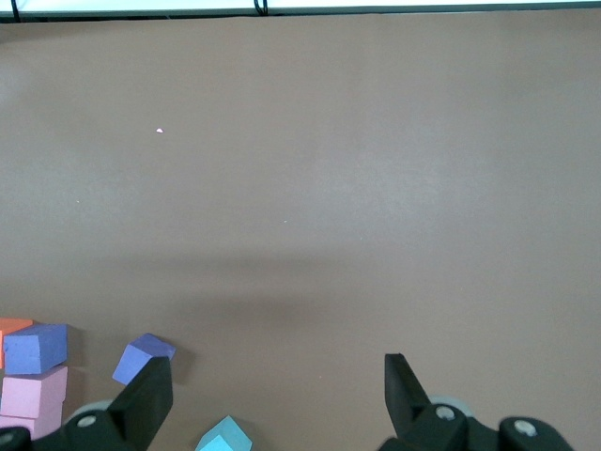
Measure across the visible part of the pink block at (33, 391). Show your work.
Real size ≈ 6.5 cm
Opposite edges: (30, 376), (38, 416)
Apparent size = √((38 - 30)² + (416 - 376)²) = 41 px
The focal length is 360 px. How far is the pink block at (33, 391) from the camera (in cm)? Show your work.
Distance from the camera = focal length × real size / apparent size = 360 × 6.5 / 41 = 57.1 cm
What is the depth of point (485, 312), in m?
0.565
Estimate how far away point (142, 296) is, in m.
0.607
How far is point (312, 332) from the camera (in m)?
0.586
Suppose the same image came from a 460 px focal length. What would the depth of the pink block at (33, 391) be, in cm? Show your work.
Distance from the camera = focal length × real size / apparent size = 460 × 6.5 / 41 = 72.9 cm
